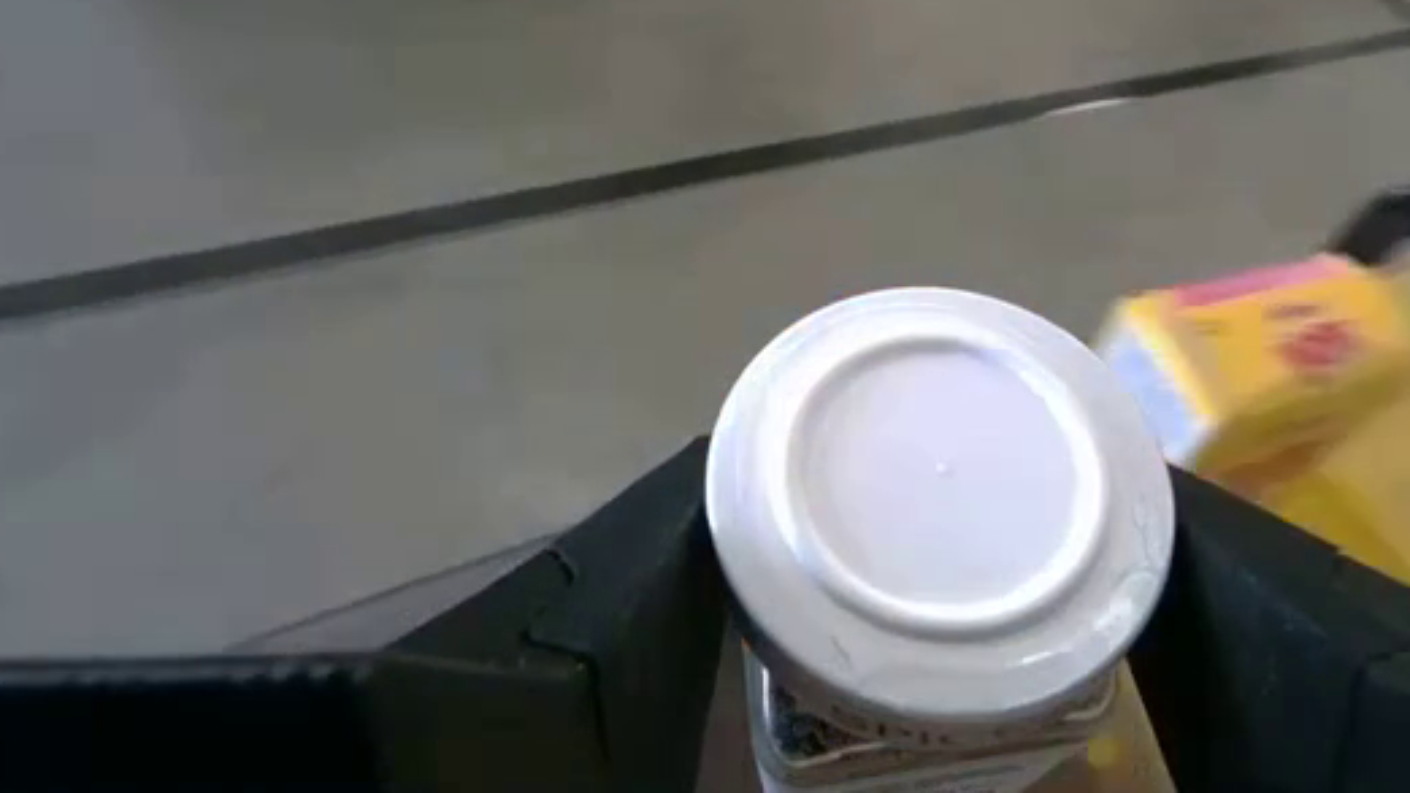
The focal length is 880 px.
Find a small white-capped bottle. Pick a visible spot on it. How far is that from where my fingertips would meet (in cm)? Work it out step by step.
Where the fingertips would meet: at (917, 478), depth ~ 11.0 cm
Small white-capped bottle: at (937, 520), depth ~ 8.2 cm
Ahead = object depth - fingertip depth = 8.2 - 11.0 = -2.8 cm
Right of the fingertips ~ -0.1 cm
Down from the fingertips ~ -0.1 cm
Straight-line distance = sqrt(ahead**2 + right**2 + down**2) = sqrt((-2.8)**2 + (-0.1)**2 + (-0.1)**2) = 2.8 cm
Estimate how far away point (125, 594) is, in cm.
105.6
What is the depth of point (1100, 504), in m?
0.082
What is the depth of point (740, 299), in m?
1.515
